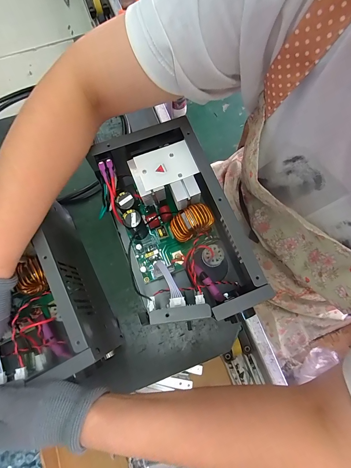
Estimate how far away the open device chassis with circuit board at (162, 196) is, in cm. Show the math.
Endpoints: (144, 128), (218, 319)
Real size ≈ 27.5 cm
Size in pixels = √((218 - 144)² + (319 - 128)²) = 205 px
Focal length ≈ 250 px
Depth = focal length × real size / size in pixels = 250 × 27.5 / 205 = 33.5 cm
